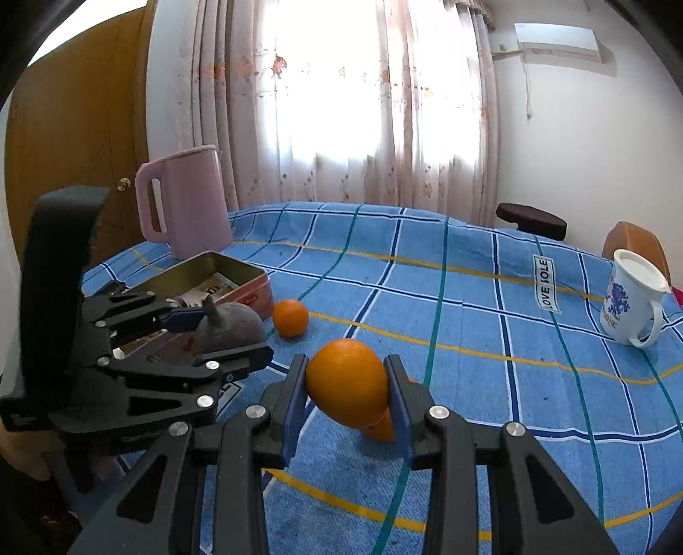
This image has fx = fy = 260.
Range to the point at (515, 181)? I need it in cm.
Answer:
186.0 centimeters
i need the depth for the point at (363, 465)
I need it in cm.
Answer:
13.8 centimeters
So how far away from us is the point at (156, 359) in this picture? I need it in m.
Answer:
0.174 meters
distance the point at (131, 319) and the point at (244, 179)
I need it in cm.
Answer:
105.5 centimeters
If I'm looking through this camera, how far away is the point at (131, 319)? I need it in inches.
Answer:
5.0 inches
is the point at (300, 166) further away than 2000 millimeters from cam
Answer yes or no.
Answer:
no
